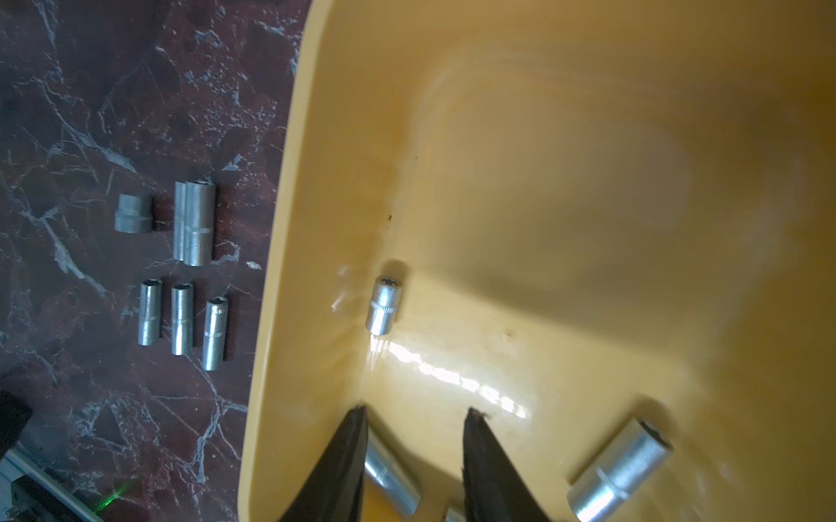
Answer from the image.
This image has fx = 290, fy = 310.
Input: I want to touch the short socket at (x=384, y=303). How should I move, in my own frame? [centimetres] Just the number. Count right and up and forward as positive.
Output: -1.4, 0.6, 5.4
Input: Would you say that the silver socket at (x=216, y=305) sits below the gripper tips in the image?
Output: no
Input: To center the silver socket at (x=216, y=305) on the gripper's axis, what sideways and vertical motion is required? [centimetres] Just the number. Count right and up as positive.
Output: -12.4, -2.0
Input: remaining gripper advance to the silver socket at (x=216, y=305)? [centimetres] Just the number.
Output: 8.9
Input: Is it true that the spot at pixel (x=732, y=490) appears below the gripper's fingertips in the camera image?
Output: yes
